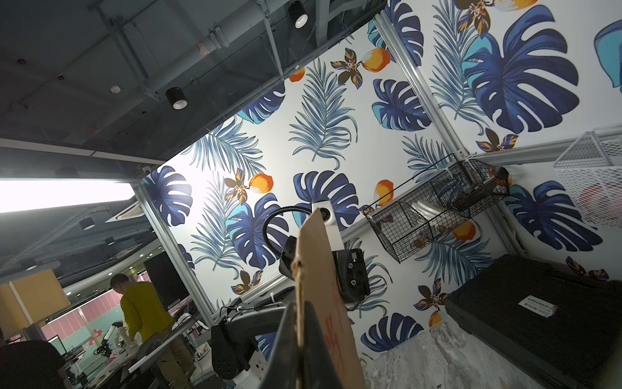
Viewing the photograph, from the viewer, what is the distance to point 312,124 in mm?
781

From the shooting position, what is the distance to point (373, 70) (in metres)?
0.774

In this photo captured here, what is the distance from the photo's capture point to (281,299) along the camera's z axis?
0.476 metres

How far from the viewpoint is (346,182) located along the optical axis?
0.789m

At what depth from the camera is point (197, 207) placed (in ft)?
2.594

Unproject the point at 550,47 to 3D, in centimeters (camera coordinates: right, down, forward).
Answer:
(42.9, -24.7, 40.7)

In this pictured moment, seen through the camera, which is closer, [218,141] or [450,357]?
[450,357]

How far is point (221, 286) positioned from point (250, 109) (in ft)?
2.029

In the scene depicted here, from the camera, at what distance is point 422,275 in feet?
2.664

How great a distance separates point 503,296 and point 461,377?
0.751ft

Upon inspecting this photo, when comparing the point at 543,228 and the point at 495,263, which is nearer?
the point at 543,228

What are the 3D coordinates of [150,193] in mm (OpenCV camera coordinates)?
(-597, -5, 786)

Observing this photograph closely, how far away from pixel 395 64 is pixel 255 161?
0.591m

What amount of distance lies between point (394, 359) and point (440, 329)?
0.175 meters

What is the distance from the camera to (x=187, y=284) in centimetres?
78.3

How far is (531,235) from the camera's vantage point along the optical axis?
725mm

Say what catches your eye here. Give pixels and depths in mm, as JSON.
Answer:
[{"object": "black case", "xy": [540, 313], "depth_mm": 539}]
